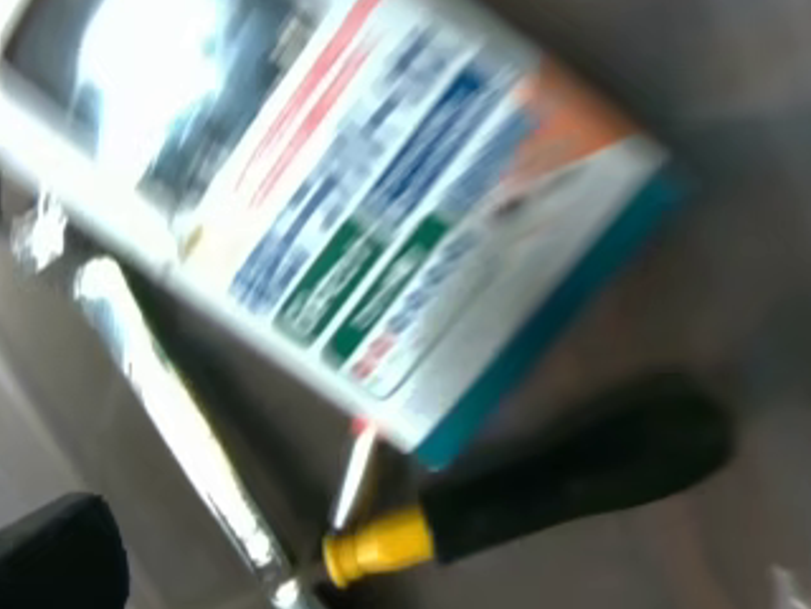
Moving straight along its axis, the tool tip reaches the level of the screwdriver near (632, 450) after 3.9 inches.
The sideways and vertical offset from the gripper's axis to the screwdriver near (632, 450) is 1.4 inches to the right and 2.4 inches down.
